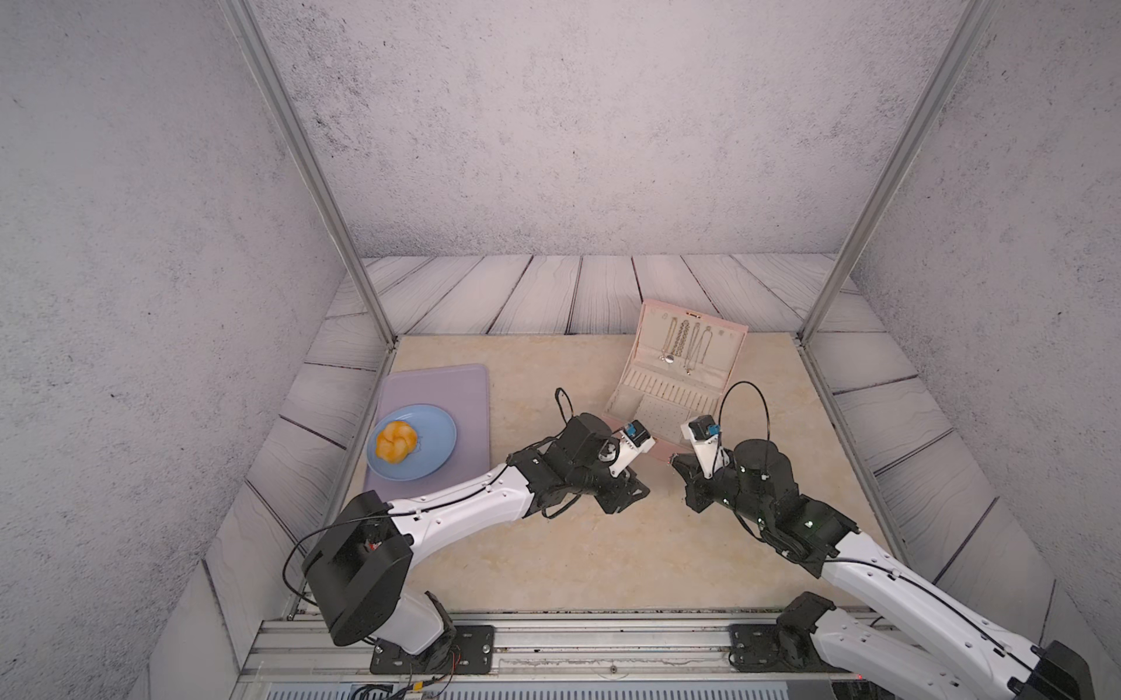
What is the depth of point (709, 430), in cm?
66.1
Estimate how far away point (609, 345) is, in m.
1.22
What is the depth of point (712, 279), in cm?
113.9
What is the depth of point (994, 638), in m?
0.43
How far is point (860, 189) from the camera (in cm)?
95.1
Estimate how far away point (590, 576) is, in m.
0.83
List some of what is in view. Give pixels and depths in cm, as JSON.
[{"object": "yellow bread bun", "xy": [395, 443], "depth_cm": 97.7}, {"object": "blue plate", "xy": [436, 429], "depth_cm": 102.6}, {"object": "thin silver necklace", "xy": [709, 334], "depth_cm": 96.1}, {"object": "chunky silver chain necklace", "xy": [679, 345], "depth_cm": 100.9}, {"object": "aluminium rail", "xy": [540, 656], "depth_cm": 75.1}, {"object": "purple mat", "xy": [468, 403], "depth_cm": 107.7}]
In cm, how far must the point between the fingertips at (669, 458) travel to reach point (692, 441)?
10.7
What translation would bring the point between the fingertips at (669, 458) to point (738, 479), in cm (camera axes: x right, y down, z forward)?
6.1, -0.4, -16.5
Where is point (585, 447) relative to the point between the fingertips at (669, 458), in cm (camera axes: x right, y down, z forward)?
-15.2, -4.4, -13.9
